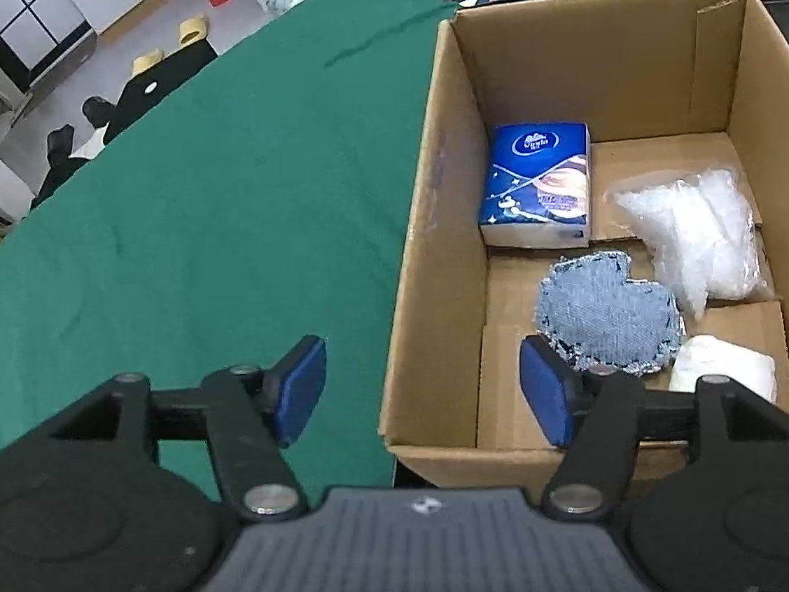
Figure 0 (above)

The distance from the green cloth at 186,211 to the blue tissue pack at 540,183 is 30.3 cm.
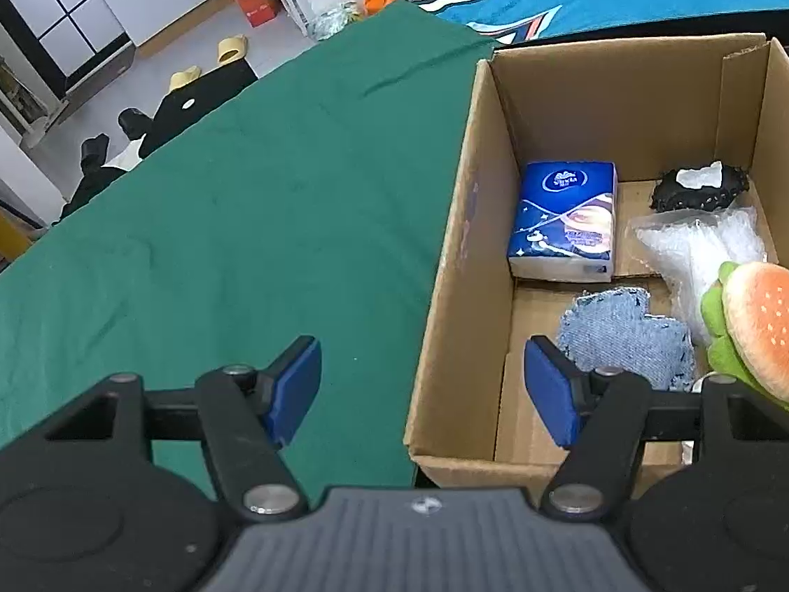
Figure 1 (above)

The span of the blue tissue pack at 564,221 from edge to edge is 5.2 cm.
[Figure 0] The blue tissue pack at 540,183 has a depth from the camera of 24.6 cm.
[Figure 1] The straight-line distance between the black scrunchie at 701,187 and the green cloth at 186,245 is 40.7 cm.
